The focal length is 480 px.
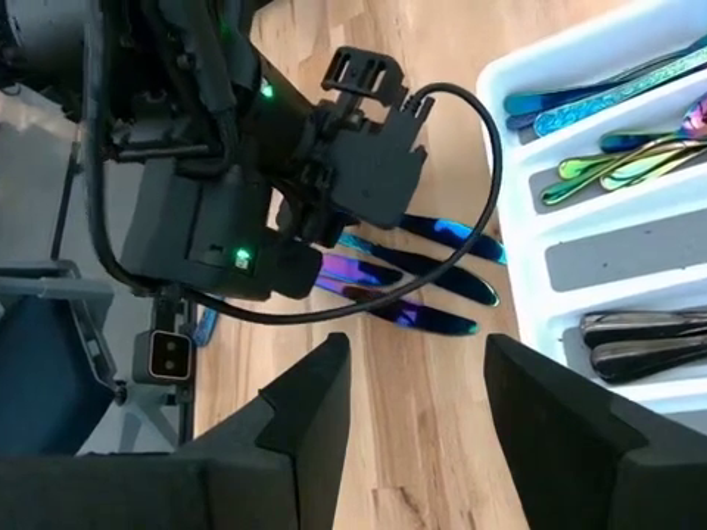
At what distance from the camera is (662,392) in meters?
0.262

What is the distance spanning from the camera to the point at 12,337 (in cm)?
121.8

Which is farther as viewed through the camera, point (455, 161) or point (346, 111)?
point (455, 161)

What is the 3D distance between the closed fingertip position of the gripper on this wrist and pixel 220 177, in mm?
146

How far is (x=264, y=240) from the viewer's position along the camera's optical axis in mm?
240

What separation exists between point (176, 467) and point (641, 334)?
1.016ft

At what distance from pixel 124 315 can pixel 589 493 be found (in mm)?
2079

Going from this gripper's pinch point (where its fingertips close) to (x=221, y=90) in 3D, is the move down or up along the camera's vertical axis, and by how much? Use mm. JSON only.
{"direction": "up", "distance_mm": 91}

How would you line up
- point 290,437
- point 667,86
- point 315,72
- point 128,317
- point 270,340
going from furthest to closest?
point 128,317
point 315,72
point 270,340
point 667,86
point 290,437

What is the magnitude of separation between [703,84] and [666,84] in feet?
0.064

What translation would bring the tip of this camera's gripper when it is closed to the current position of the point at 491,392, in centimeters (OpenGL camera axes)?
(1.5, -0.8, 0.8)

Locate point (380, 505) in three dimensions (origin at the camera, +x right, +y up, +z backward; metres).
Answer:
(0.020, -0.174, -0.342)

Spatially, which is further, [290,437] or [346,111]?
[346,111]

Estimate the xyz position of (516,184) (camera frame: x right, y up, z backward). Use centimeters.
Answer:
(11.9, 5.9, -34.6)

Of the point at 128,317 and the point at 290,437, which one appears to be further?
the point at 128,317

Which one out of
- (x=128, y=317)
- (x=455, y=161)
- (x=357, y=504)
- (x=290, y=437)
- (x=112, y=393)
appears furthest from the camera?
(x=128, y=317)

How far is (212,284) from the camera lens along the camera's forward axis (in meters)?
0.217

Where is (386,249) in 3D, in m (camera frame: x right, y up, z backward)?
(0.028, 0.013, -0.401)

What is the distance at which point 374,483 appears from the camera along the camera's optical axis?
1.145ft

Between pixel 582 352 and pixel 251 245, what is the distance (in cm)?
21.7

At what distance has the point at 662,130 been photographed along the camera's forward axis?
30.8 centimetres

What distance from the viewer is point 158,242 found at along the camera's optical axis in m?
0.213

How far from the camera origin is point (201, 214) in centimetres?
21.9

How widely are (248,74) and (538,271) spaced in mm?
224

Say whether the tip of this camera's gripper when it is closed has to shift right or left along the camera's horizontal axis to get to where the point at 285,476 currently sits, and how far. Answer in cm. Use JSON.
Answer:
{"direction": "left", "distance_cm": 2.2}

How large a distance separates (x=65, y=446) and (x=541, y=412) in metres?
1.243

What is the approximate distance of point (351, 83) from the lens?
12.60 inches
